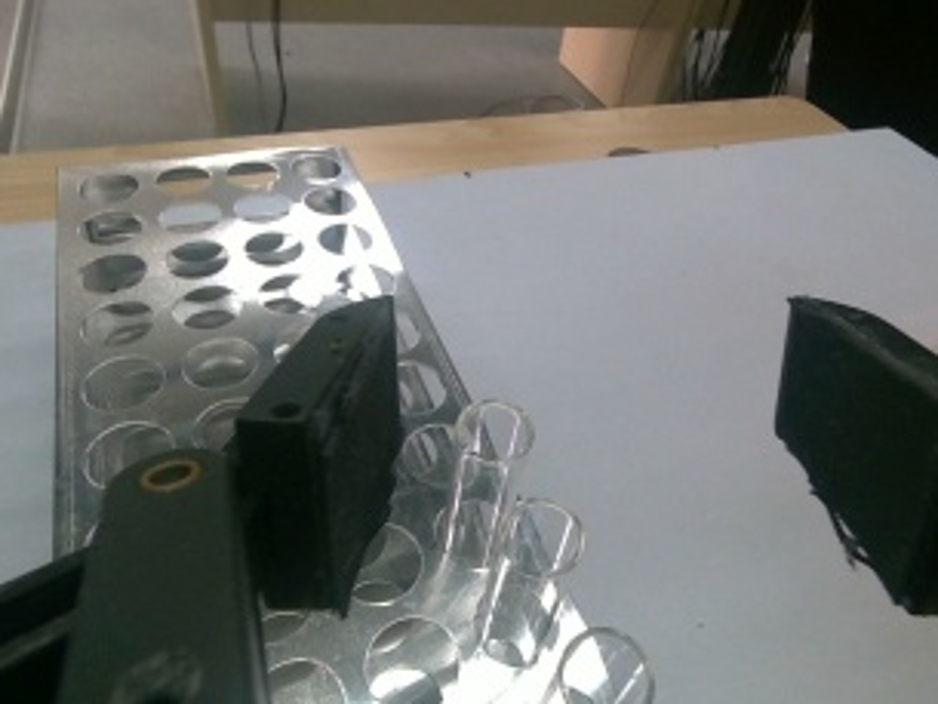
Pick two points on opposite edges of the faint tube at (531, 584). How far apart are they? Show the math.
True size ≈ 1.7 cm
Opposite edges: (492, 570), (562, 595)
Apparent size = √((562 - 492)² + (595 - 570)²) = 74 px
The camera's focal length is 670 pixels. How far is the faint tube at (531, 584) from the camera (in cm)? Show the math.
Distance = focal length · true size / apparent size = 670 · 1.7 / 74 = 15.4 cm
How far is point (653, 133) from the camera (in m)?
0.536
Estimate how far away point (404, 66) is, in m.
2.080
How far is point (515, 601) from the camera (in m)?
0.148
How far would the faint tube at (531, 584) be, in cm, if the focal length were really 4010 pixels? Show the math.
Distance = focal length · true size / apparent size = 4010 · 1.7 / 74 = 92.1 cm
